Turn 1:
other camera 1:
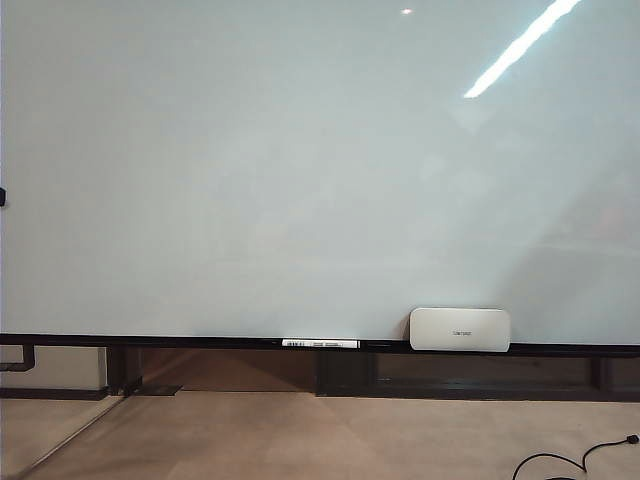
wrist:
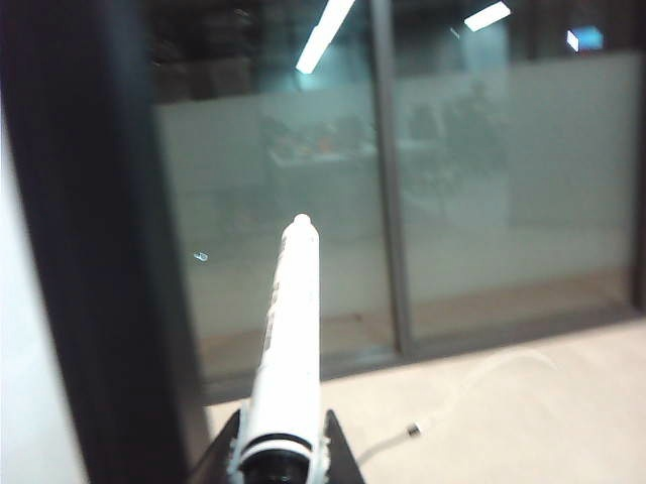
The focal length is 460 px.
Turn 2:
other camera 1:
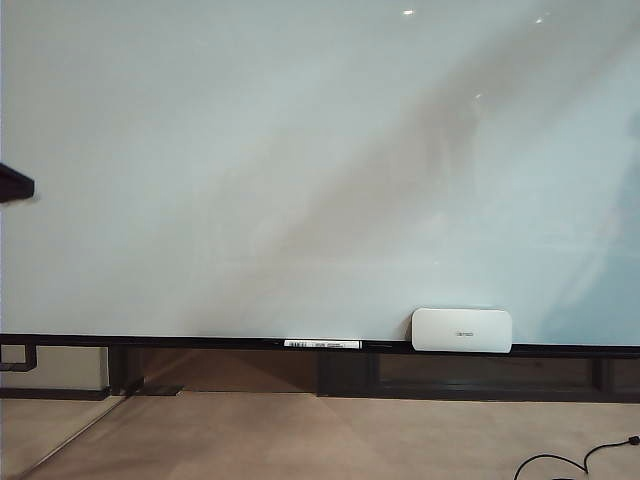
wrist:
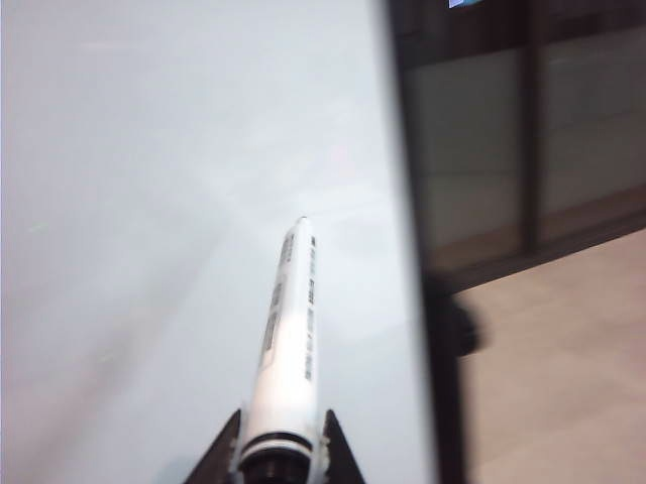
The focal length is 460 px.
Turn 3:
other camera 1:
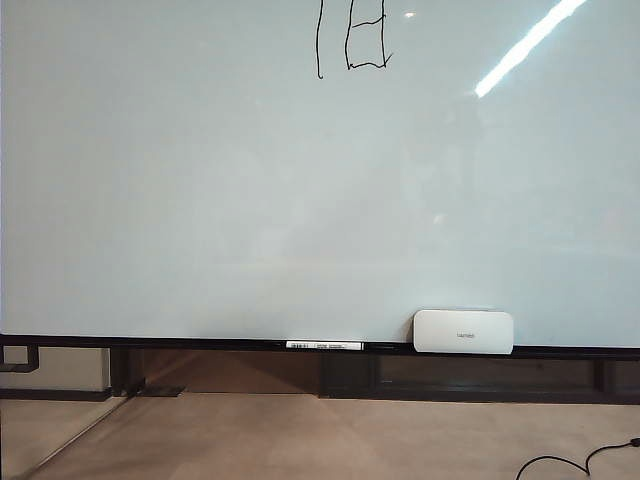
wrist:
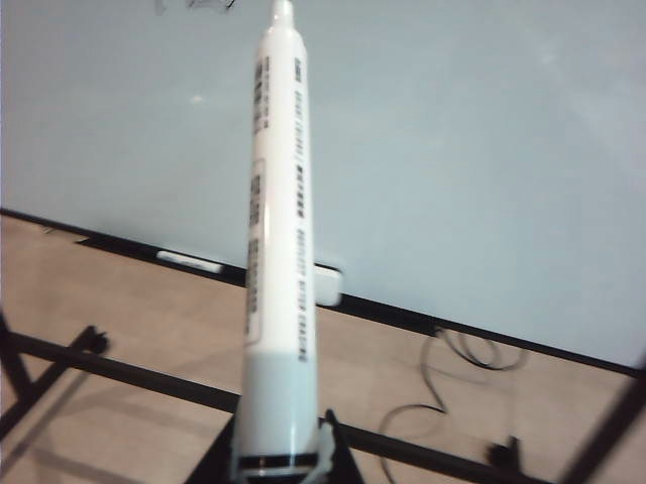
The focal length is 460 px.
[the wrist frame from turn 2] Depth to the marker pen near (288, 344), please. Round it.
0.1 meters
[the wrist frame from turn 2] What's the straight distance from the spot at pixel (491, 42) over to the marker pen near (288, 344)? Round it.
2.3 meters
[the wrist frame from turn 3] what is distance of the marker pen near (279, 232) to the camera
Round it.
0.1 meters
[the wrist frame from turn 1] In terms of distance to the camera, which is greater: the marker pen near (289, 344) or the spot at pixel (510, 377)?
the spot at pixel (510, 377)
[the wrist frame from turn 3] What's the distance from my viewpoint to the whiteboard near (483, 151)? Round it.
0.5 meters
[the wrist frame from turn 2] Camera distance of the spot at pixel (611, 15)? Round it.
2.2 meters
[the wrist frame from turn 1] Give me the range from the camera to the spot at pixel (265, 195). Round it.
1.7 meters
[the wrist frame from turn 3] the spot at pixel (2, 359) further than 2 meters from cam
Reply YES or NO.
NO
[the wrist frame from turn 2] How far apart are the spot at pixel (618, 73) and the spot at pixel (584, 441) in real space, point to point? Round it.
1.8 meters
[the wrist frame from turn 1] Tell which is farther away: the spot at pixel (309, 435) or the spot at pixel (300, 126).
the spot at pixel (300, 126)
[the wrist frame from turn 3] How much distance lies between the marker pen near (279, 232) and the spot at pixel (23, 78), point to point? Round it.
0.7 meters
